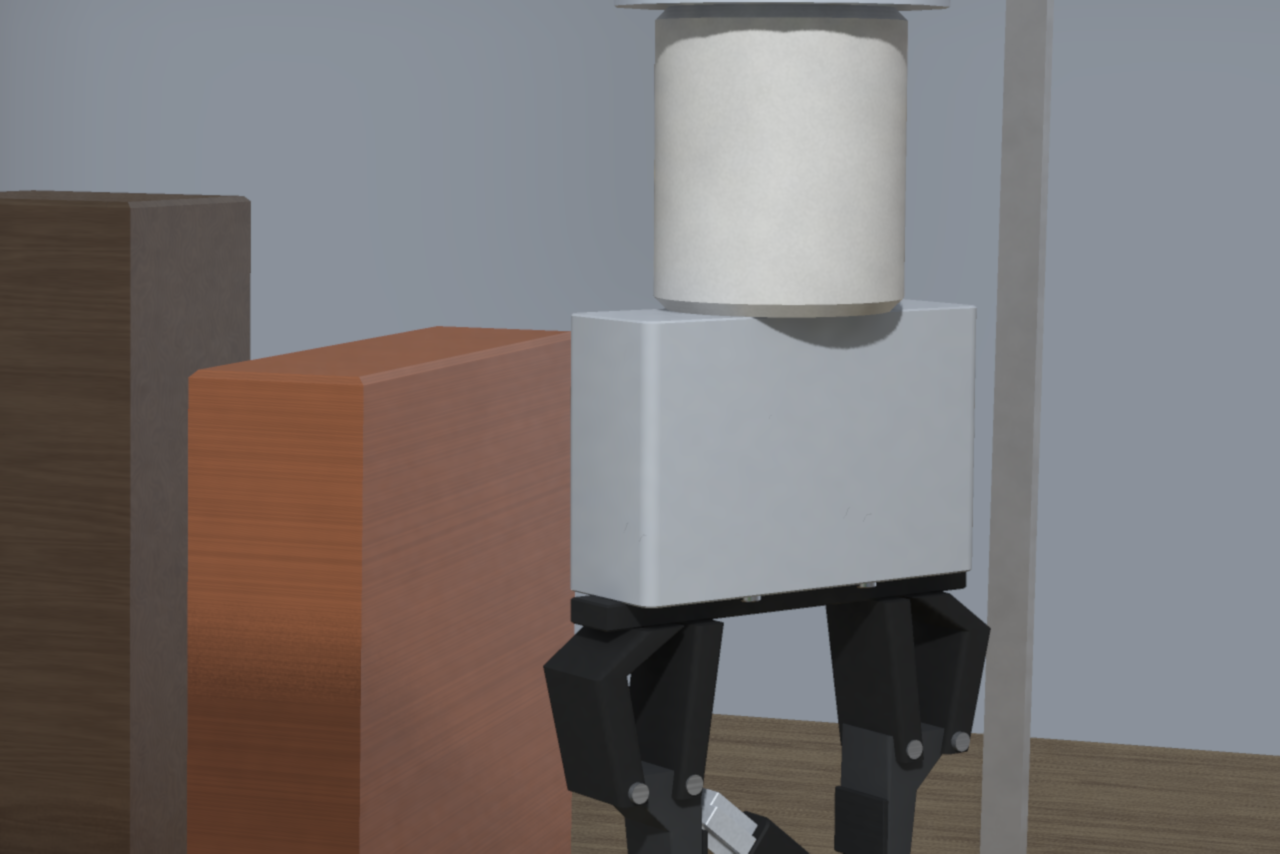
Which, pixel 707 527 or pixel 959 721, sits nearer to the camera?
pixel 707 527

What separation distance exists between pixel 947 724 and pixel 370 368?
0.921m

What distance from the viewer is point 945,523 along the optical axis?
27.82 inches

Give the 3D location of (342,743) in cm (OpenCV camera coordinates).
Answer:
(-15.5, 16.5, 157.7)

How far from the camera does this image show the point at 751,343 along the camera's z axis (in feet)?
2.191

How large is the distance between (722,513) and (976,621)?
0.286 feet

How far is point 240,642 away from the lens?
1.587 m

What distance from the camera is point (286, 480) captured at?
1571 millimetres

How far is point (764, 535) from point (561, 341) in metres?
1.208

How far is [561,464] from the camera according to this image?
1.890 m

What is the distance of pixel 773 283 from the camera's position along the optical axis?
663 mm

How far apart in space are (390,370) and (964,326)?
921 mm

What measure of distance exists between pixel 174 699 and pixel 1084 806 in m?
2.477

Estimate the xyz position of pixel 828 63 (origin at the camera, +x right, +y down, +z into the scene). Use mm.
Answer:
(41, -79, 659)

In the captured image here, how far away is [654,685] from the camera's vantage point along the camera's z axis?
683mm

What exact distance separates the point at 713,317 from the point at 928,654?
0.115m

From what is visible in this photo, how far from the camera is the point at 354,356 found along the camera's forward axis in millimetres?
1686

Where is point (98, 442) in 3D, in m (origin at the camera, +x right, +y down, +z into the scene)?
(-0.367, 0.010, 2.044)

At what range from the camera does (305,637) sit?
1.577 m

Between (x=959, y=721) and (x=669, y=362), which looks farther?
(x=959, y=721)
